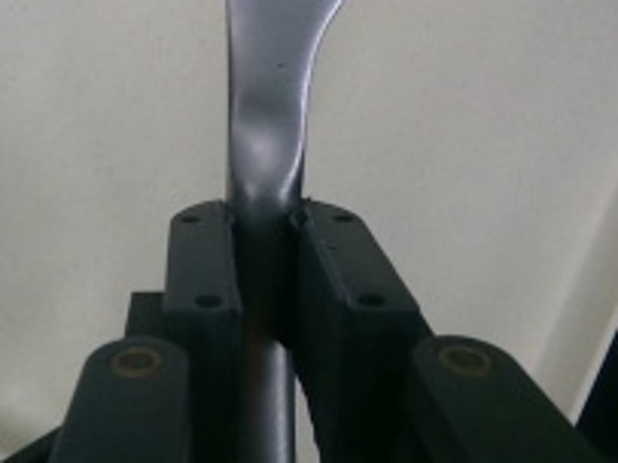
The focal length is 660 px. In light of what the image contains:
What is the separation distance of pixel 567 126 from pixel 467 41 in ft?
0.137

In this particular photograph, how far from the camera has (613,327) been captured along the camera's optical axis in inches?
7.85

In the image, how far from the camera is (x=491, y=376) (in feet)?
0.220

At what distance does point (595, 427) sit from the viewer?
23.8cm

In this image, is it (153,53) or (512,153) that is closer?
(153,53)

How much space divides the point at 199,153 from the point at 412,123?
0.206 ft

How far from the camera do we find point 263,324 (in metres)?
0.098

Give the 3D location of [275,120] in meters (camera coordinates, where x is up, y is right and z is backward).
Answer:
(0.016, -0.005, -0.094)

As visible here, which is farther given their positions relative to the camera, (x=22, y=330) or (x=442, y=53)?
(x=442, y=53)

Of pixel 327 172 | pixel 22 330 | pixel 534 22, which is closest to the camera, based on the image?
pixel 22 330

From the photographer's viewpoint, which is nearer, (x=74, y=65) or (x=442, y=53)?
(x=74, y=65)

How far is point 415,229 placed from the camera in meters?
0.191

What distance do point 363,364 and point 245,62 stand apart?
46 millimetres

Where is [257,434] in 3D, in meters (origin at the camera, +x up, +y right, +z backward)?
(-0.030, -0.008, -0.098)

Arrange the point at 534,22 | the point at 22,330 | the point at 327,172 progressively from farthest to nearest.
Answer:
the point at 534,22
the point at 327,172
the point at 22,330

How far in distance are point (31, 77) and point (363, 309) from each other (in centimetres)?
11.7

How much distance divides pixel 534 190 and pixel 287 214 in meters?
0.132

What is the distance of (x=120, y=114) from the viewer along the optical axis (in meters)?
0.159

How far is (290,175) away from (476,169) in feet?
0.385

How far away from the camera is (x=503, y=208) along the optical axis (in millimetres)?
203

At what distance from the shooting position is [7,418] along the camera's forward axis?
0.144 m

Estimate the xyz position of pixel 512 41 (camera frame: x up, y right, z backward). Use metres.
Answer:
(0.057, 0.060, -0.207)

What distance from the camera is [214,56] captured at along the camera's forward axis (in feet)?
0.557
